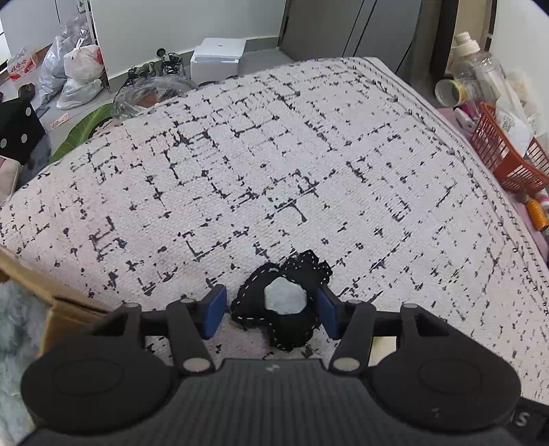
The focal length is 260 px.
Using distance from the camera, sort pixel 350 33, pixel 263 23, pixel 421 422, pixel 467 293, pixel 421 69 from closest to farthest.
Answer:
pixel 421 422 → pixel 467 293 → pixel 421 69 → pixel 350 33 → pixel 263 23

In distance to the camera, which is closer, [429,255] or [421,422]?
[421,422]

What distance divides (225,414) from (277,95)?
0.270m

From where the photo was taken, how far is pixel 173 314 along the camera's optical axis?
0.087 metres

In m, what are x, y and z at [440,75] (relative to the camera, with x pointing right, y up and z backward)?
(0.347, 0.316, -0.369)

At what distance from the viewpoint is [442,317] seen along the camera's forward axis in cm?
17.1

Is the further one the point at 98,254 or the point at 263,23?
the point at 263,23

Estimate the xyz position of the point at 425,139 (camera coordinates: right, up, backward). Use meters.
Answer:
(0.181, 0.107, -0.250)

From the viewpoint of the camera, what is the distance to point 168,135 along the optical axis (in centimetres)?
20.9

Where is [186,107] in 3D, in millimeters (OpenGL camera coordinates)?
(-85, 122, -227)

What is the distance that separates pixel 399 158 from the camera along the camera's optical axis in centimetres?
23.2

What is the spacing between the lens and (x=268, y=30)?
106.1 centimetres

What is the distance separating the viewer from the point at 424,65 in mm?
365

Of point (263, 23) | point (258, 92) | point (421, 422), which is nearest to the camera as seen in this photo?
point (421, 422)

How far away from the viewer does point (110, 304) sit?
15.1 cm

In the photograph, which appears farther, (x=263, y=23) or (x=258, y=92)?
(x=263, y=23)

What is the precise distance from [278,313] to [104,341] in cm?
10.6

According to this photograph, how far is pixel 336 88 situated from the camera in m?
0.265

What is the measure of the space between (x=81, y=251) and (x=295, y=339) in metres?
0.170

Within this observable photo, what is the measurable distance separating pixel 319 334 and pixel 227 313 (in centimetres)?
6.4

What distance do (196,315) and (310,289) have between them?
85 millimetres

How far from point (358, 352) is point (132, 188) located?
7.64 inches

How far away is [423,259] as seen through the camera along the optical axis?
191 millimetres
